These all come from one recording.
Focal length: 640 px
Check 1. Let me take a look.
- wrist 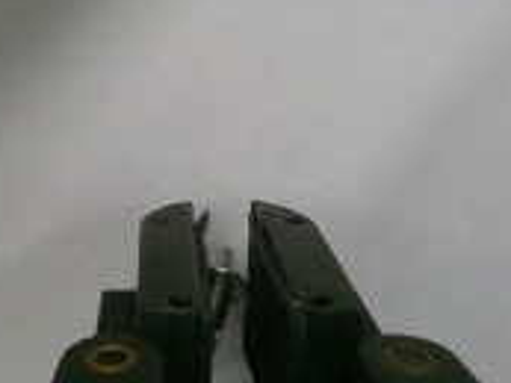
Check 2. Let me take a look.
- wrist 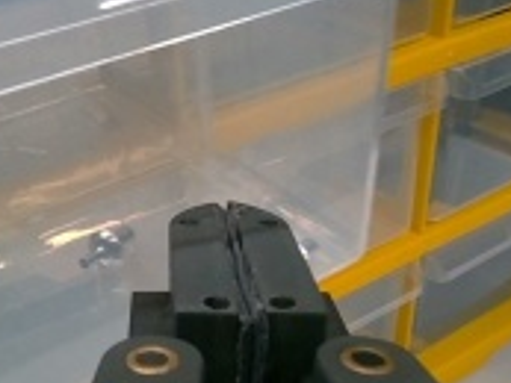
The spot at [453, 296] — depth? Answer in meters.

0.325 metres

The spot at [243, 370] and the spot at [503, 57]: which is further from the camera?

The spot at [503, 57]

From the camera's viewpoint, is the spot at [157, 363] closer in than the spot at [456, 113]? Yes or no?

Yes

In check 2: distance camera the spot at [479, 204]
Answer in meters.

0.295 metres

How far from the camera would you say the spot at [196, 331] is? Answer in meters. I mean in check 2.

0.081 metres

